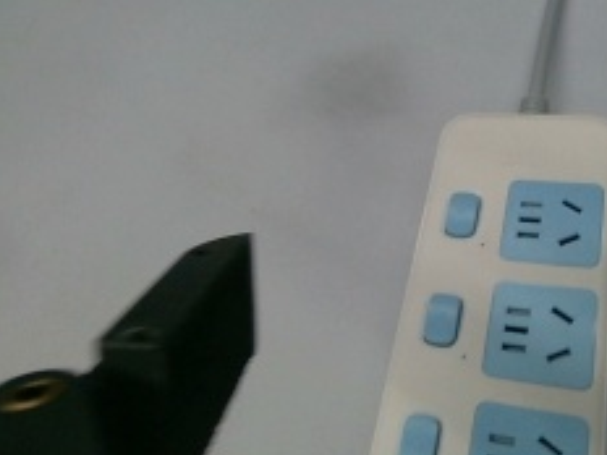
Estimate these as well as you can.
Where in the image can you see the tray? No tray in view
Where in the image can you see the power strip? [511, 333]
